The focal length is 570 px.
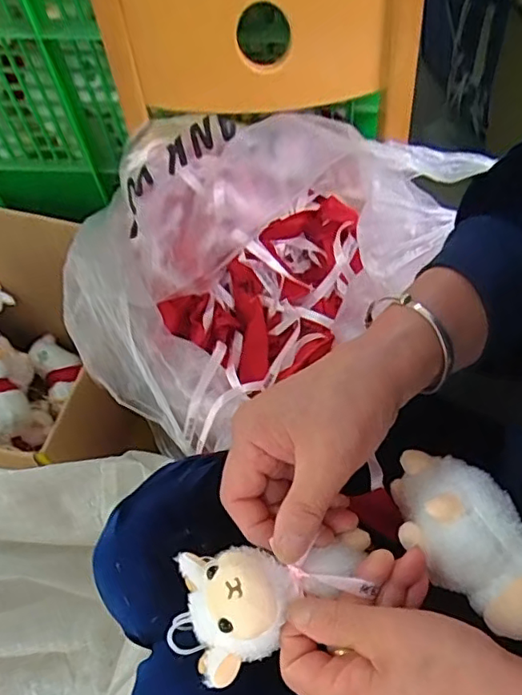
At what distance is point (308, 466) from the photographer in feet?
0.930

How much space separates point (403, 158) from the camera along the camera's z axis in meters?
0.587

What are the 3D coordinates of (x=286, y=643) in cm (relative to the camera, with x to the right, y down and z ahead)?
(1.2, 15.6, 26.6)

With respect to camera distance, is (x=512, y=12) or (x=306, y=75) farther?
(x=512, y=12)

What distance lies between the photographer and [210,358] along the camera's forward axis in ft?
1.921

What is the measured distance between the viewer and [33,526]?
627 mm

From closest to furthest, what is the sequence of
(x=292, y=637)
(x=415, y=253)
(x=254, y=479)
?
(x=292, y=637) → (x=254, y=479) → (x=415, y=253)

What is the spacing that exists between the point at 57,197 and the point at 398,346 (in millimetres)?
664

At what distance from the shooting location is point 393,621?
238mm

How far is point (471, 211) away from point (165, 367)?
34.1 centimetres

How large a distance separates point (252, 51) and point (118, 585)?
0.559 metres

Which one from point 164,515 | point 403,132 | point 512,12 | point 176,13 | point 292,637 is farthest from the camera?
point 512,12

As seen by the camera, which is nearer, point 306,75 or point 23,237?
point 306,75

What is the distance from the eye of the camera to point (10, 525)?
24.79 inches

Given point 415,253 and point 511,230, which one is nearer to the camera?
point 511,230

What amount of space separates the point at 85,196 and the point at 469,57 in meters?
0.732

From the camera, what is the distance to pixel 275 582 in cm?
28.1

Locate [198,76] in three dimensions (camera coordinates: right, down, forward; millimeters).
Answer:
(-47, -225, 644)

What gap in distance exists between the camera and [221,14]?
24.37 inches

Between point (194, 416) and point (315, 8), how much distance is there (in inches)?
14.83

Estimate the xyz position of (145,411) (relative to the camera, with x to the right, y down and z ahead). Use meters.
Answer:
(-0.118, 0.082, 0.629)

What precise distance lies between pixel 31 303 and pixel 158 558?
671 millimetres

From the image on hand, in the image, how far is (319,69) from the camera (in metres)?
0.651
